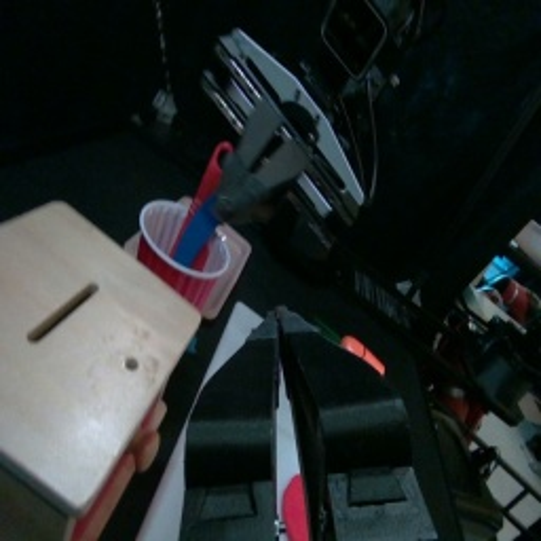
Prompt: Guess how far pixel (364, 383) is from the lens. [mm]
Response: 83 mm

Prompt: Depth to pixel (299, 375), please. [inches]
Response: 4.0 in

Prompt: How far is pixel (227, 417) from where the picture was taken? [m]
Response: 0.075 m

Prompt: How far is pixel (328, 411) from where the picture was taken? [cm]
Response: 7.5 cm

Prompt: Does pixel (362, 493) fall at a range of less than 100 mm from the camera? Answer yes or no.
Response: Yes

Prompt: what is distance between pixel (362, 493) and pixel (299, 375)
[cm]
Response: 3.5 cm

